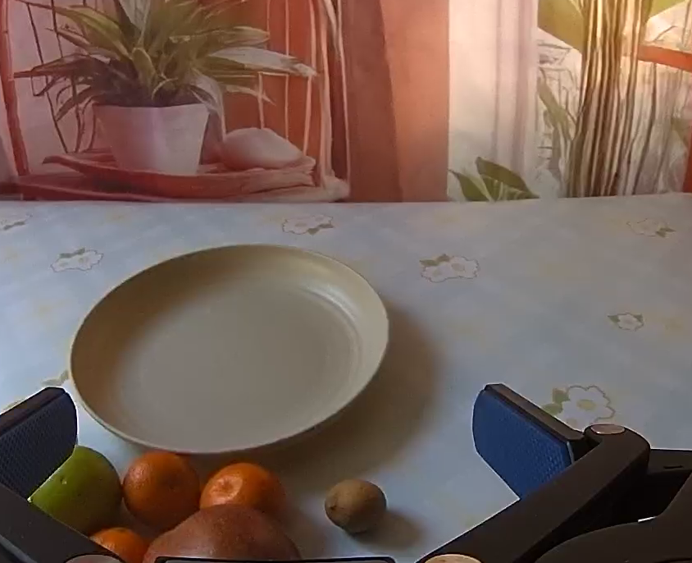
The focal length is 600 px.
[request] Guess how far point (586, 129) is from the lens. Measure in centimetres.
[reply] 61.2 centimetres
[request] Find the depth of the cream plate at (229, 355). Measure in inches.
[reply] 14.9 inches
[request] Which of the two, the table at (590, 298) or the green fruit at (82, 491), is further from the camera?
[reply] the table
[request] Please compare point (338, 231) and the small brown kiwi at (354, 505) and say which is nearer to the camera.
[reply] the small brown kiwi at (354, 505)
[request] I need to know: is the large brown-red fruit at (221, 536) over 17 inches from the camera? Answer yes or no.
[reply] no
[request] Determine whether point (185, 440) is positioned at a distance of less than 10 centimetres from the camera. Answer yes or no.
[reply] no
